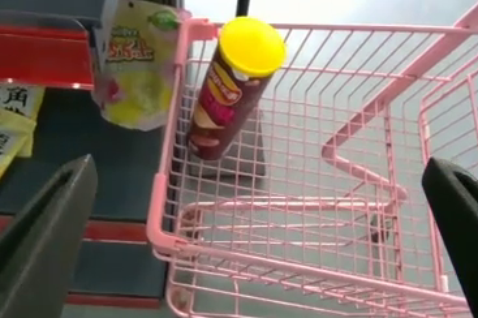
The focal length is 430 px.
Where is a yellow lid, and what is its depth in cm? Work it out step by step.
Pixel: (250, 43)
Opposite edges: (227, 22), (275, 70)
Apparent span = √((275 − 227)² + (70 − 22)²) = 68 px
Real span ≈ 6.8 cm
Depth = focal length × real span / apparent span = 430 × 6.8 / 68 = 43.0 cm
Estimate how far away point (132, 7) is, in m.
0.588
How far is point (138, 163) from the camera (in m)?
0.697
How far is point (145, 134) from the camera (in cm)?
71.8
